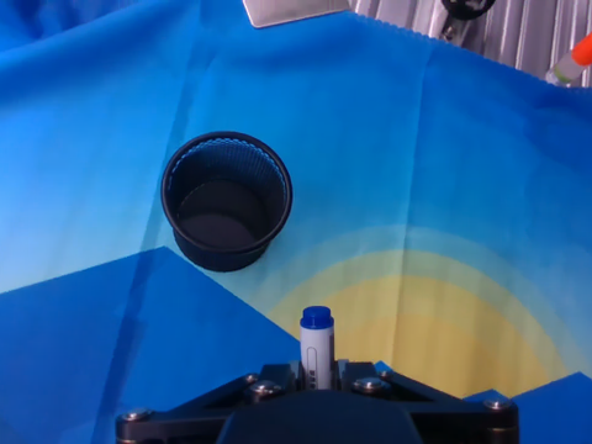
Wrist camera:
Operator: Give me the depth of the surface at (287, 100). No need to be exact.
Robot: 0.52 m.
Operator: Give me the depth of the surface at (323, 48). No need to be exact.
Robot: 0.53 m.
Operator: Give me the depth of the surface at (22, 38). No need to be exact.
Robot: 0.49 m.
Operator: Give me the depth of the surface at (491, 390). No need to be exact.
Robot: 0.48 m.
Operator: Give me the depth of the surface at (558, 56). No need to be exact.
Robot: 0.58 m.
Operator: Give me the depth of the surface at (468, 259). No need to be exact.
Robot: 0.51 m.
